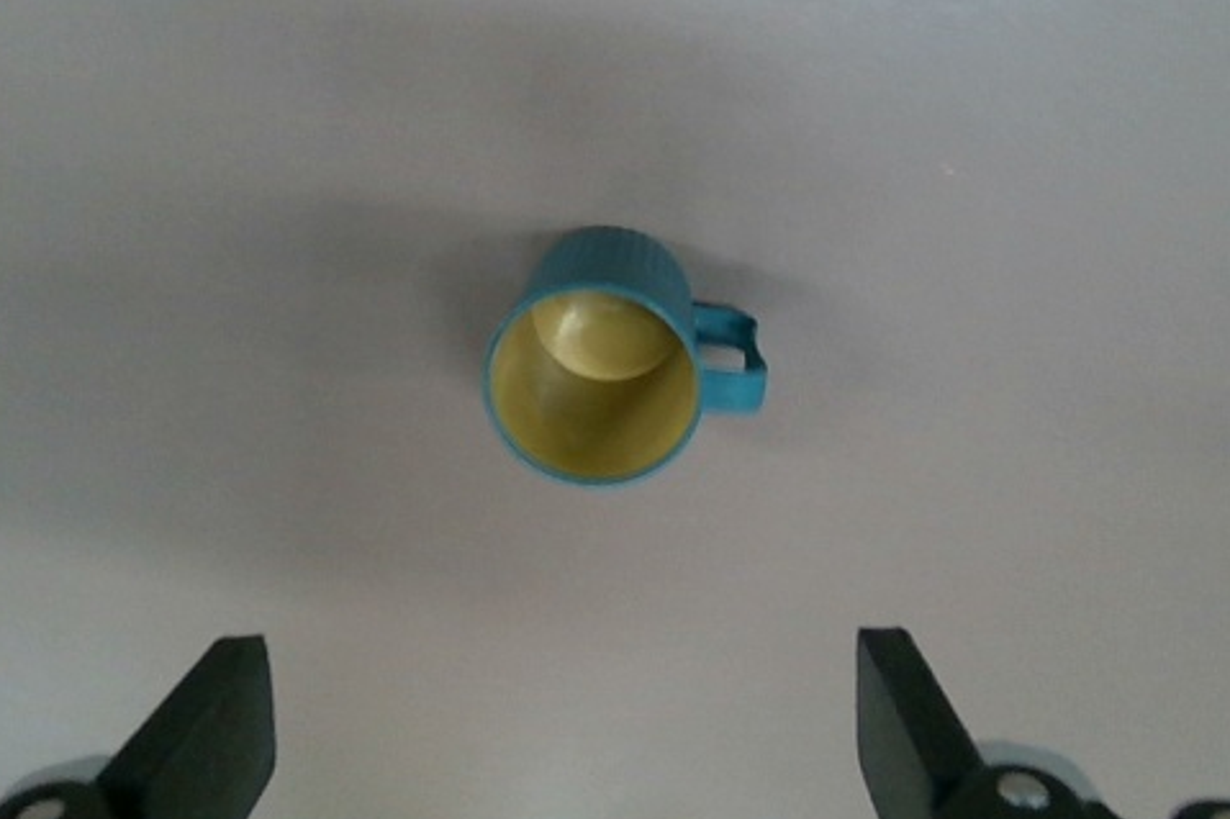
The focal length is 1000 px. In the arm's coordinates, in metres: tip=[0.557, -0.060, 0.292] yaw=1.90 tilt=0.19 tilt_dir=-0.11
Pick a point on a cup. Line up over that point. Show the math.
Cup: at (599, 363)
Spot straight below the gripper: (653, 228)
Offset right in the picture ≈ -0.026 m
Offset up in the picture ≈ -0.063 m
Picture right, in the arm's axes = (cos(yaw), sin(yaw)) = (cos(1.90), sin(1.90)) = (-0.323, 0.946)
Picture up, in the arm's axes = (-sin(yaw), cos(yaw)) = (-0.946, -0.323)
Move = offset right × picture right + offset up × picture up = -0.026 × (-0.323, 0.946) + (-0.063) × (-0.946, -0.323) = (0.068, -0.004) m
Goal = tip + move = (0.557, -0.060) + (0.068, -0.004) = (0.625, -0.064) m
Distance to move = √(0.068² + (-0.004)²) = 0.068 m
Already lined up (within 0.02 m)? 0.068 ≥ 0.02, so no
